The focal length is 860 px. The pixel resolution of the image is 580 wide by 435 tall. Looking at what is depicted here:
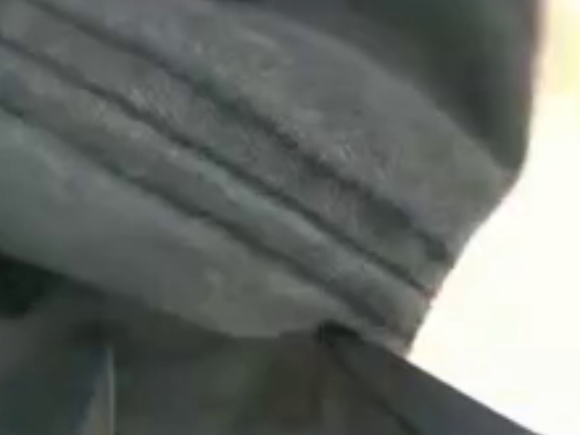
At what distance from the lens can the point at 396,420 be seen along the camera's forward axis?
8.3 centimetres

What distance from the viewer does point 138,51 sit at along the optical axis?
0.094 metres

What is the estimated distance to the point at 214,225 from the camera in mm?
100

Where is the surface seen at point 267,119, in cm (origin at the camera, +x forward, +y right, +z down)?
(9.8, -0.3, -1.1)

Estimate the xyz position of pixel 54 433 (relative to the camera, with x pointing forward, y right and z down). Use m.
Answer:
(0.071, -0.020, 0.019)

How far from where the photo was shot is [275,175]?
0.101m

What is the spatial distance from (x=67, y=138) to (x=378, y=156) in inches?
1.43

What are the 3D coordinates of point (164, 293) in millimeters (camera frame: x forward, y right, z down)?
(100, -15, 9)

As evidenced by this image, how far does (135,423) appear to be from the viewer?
0.107m

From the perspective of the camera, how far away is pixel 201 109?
97 mm

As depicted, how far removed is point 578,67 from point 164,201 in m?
0.096

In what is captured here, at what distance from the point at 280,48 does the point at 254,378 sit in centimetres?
4.1

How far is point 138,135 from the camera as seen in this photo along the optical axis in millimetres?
95

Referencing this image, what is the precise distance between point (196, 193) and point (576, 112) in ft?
0.295

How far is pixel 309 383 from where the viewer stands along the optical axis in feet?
0.363

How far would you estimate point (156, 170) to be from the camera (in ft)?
0.316
